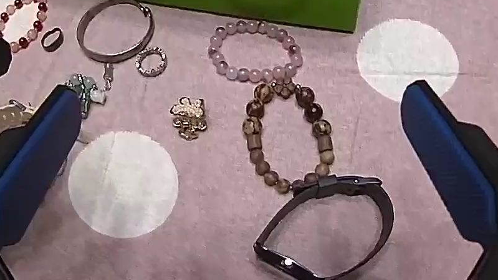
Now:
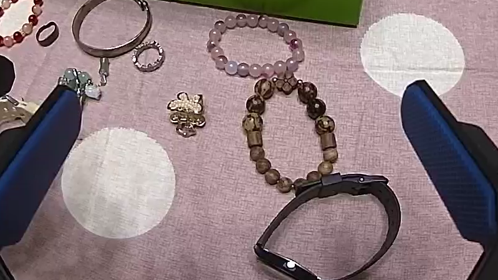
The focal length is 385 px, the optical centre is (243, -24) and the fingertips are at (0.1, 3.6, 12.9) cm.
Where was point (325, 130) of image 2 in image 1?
[322, 133]
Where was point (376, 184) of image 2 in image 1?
[370, 186]
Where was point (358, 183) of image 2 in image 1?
[353, 185]
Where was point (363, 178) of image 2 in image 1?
[357, 180]
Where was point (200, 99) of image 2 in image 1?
[201, 104]
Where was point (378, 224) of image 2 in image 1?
[372, 223]
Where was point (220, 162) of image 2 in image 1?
[222, 164]
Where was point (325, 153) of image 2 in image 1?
[321, 156]
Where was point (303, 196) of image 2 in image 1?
[301, 196]
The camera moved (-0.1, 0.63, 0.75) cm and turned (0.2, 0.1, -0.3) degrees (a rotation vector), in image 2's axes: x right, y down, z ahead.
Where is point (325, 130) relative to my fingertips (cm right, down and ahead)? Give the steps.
Same point in image 1: (322, 133)
Lens distortion: too large to triangulate
Estimated depth ≈ 19.6 cm
Right of the camera ≈ 4.5 cm
Down from the camera ≈ 8.4 cm
From the fingertips = (right, down, depth) − fingertips = (4.5, 8.4, 19.6) − (0.1, 3.6, 12.9) = (4.4, 4.8, 6.7) cm
Would the fingertips close on that exact spot? no
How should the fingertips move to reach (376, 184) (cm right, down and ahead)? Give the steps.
Same point in image 1: (370, 186)
Lens distortion: too large to triangulate
Estimated depth ≈ 16.6 cm
Right of the camera ≈ 6.8 cm
Down from the camera ≈ 10.6 cm
From the fingertips = (right, down, depth) − fingertips = (6.8, 10.6, 16.6) − (0.1, 3.6, 12.9) = (6.7, 7.0, 3.7) cm
Would the fingertips close on that exact spot? no
